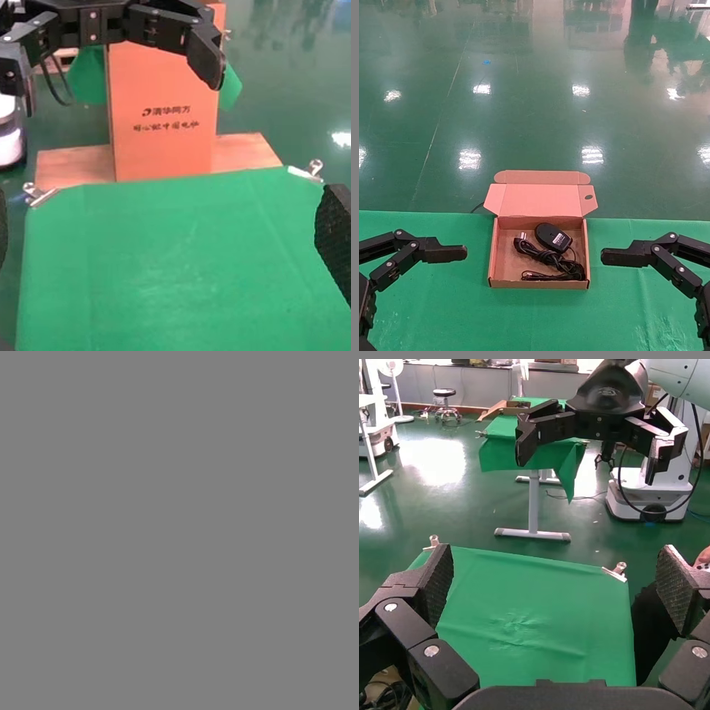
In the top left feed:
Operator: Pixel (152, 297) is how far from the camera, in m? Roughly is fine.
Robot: 0.72 m
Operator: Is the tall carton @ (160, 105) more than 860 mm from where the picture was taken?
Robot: Yep
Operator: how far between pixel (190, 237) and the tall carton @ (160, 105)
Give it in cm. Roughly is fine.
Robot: 98 cm
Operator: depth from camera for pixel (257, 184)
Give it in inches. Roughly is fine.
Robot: 38 in
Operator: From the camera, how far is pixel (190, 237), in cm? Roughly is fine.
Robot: 83 cm
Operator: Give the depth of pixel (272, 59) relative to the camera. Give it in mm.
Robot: 2925 mm
